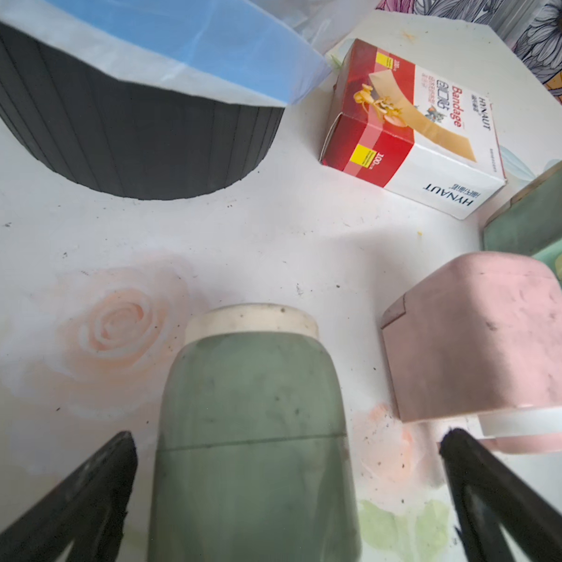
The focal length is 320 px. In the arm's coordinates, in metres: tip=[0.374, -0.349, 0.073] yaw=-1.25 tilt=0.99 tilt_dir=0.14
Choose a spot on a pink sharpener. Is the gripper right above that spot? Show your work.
Pink sharpener: pixel (487, 354)
Where the gripper would land: (295, 450)
Error right in the picture ≈ 0.077 m
Error up in the picture ≈ 0.030 m
Picture right, in the arm's axes = (cos(yaw), sin(yaw)) = (cos(-1.25), sin(-1.25)) = (0.315, -0.949)
Picture up, in the arm's axes = (-sin(yaw), cos(yaw)) = (0.949, 0.315)
Move = error right × picture right + error up × picture up = 0.077 × (0.315, -0.949) + 0.030 × (0.949, 0.315) = (0.053, -0.064) m
Target = tip + move = (0.374, -0.349) + (0.053, -0.064) = (0.427, -0.413) m
Length of the move = √(0.053² + (-0.064)²) = 0.083 m
Lined up (within 0.02 m)? 0.083 ≥ 0.02, so no
